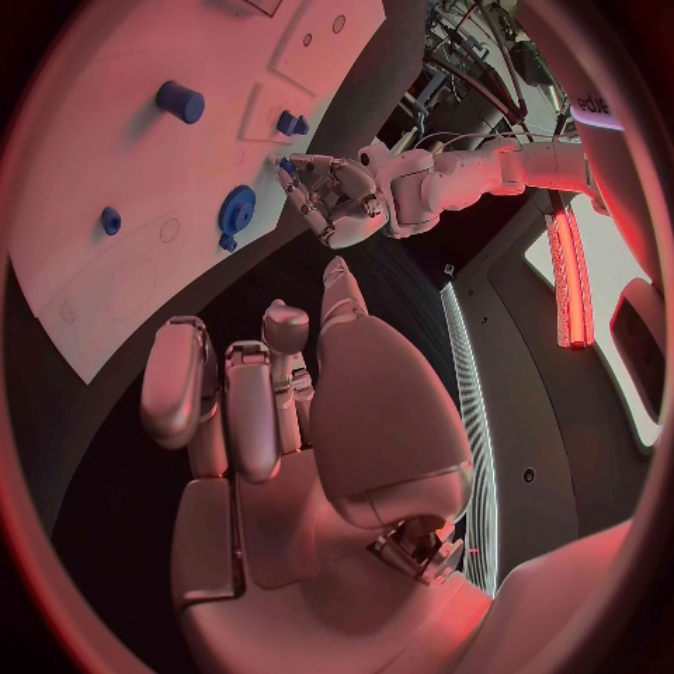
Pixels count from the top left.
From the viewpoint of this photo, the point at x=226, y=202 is 8 inches away.
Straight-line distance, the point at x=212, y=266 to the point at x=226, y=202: 4 inches.
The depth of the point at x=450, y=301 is 98 inches.
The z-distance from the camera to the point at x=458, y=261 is 98 inches.
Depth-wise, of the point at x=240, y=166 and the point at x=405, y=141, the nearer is the point at x=240, y=166.
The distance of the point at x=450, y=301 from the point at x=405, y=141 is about 78 inches.
